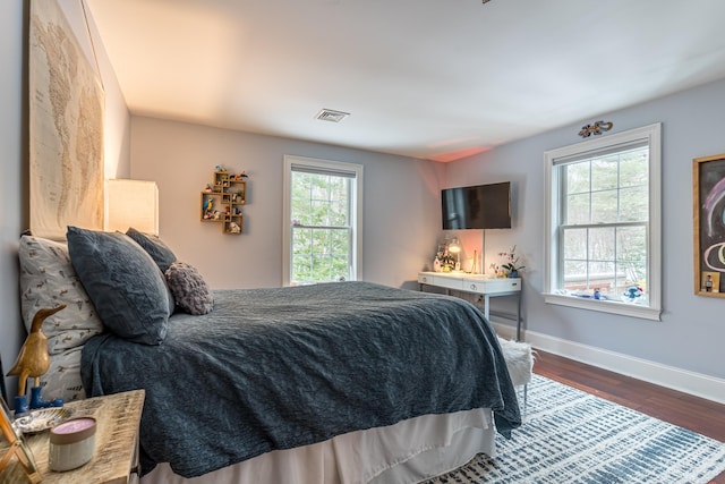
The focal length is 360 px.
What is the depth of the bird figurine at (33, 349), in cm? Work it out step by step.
Edge pixels: (62, 304), (19, 396)
Real span ≈ 24.5 cm
Apparent span = sqrt((62 - 19)^2 + (396 - 304)^2) = 102 px
Distance from the camera = focal length * real span / apparent span = 360 * 24.5 / 102 = 86.5 cm
